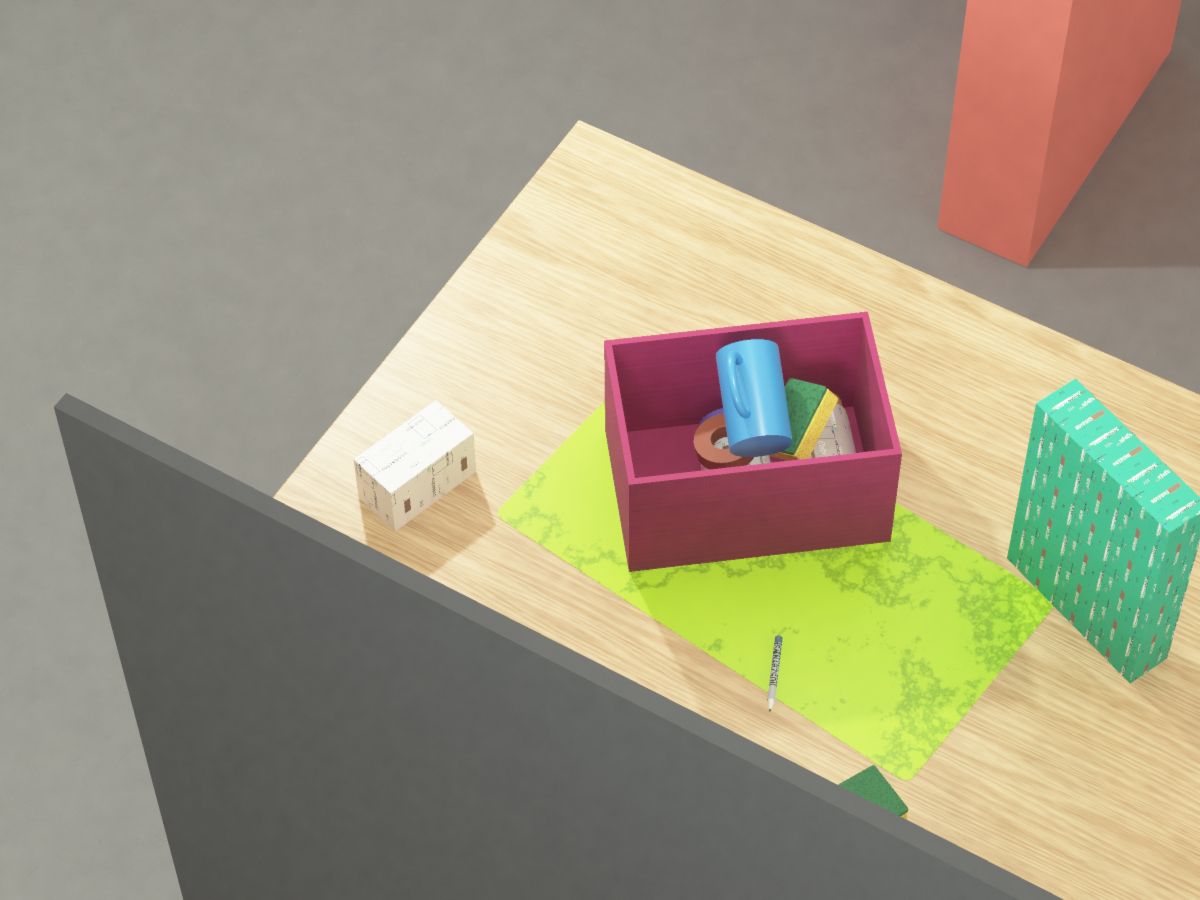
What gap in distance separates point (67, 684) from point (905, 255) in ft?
4.936

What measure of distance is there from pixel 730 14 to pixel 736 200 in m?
1.507

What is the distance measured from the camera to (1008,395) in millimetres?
3455

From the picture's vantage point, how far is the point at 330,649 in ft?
9.566

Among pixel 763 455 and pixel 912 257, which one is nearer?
pixel 763 455

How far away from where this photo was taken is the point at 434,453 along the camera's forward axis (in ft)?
10.885

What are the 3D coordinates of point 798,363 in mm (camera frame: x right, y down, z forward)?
(227, -99, 3361)

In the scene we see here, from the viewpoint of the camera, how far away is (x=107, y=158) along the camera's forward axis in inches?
192.54

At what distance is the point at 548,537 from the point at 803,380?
34.7 centimetres

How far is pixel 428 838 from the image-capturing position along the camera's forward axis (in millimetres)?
3127

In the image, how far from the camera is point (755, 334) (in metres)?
3.306

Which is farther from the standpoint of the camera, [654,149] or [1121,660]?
[654,149]

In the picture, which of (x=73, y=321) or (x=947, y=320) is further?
(x=73, y=321)

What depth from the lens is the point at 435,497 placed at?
3.364m

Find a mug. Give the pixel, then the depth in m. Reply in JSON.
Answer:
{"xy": [753, 398], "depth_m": 3.223}

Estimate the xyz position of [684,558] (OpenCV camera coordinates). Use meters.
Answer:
(0.095, 0.122, 3.304)

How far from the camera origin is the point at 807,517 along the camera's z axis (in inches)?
128.78

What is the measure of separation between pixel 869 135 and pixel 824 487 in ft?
5.855

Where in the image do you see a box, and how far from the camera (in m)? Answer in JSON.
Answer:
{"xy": [1104, 530], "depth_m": 3.096}
